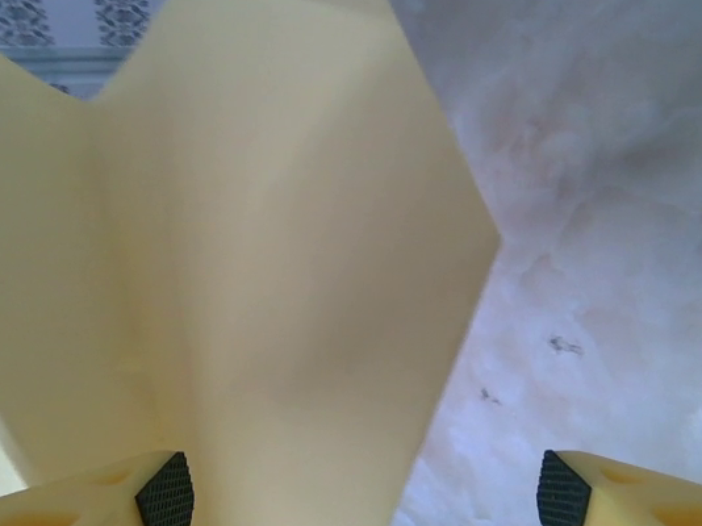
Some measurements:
Checking: how far is point (523, 203) from my camera right now, in centimeters? Tell me briefly.
About 17.7 cm.
Is it the case that point (681, 425) lies farther from the camera than point (26, 395)? Write 1 for yes and 0 for no.
1
please estimate depth for point (613, 40)
Give it in centimeters. Tell me briefly.
Around 13.6 cm.
Of the two, point (615, 403) and point (472, 442), which one is farther back? Tell me briefly.
Point (472, 442) is deeper.
